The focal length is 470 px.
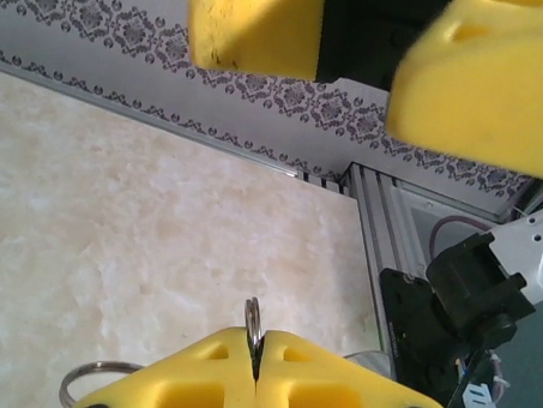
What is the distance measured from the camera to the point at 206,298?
46.2 centimetres

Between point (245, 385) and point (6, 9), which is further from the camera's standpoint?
point (6, 9)

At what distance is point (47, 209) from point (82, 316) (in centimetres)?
12.3

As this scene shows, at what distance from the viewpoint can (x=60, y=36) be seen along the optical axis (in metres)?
0.627

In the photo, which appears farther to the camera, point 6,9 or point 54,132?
point 6,9

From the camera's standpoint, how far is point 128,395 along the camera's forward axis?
6.7cm

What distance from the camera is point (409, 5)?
14.8 centimetres

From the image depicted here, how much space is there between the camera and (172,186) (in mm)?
551

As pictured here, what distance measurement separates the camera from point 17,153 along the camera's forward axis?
19.31 inches

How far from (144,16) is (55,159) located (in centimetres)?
23.3

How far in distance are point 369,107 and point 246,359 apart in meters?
0.645

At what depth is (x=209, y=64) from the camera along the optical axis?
0.364 feet

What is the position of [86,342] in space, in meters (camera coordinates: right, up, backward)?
(-0.151, -0.113, -0.383)

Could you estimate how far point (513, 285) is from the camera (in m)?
0.412

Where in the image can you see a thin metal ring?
(255, 322)

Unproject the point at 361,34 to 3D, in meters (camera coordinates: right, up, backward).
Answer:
(0.031, 0.058, -0.160)

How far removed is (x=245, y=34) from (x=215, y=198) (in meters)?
0.454

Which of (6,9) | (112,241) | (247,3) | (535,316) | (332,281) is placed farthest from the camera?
(535,316)
